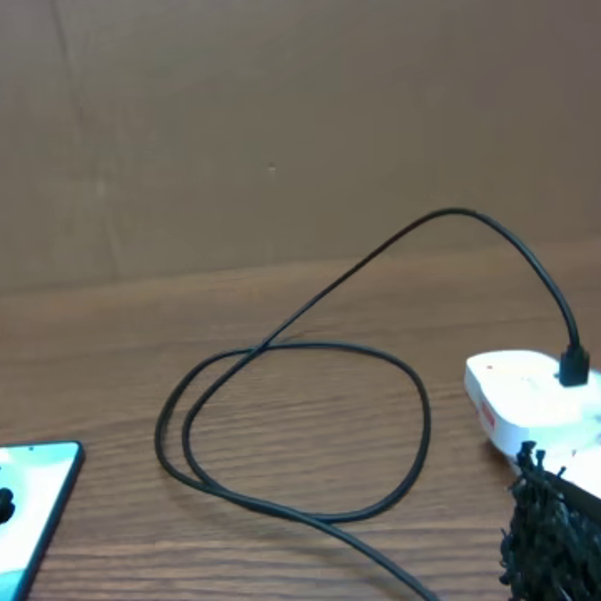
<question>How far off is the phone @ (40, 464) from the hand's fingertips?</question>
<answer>0.318 m</answer>
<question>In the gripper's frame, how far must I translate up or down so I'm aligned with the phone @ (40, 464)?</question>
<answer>down 0.184 m</answer>
